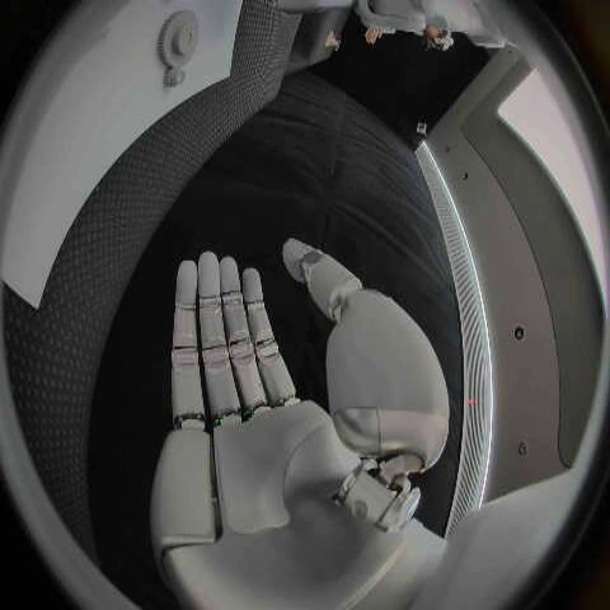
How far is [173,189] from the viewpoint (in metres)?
0.223

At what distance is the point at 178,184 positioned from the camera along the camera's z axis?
233 millimetres

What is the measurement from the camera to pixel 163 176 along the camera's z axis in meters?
0.182

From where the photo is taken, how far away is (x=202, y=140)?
0.789 ft

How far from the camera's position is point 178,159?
20.1 centimetres

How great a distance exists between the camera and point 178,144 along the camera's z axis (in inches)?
7.20
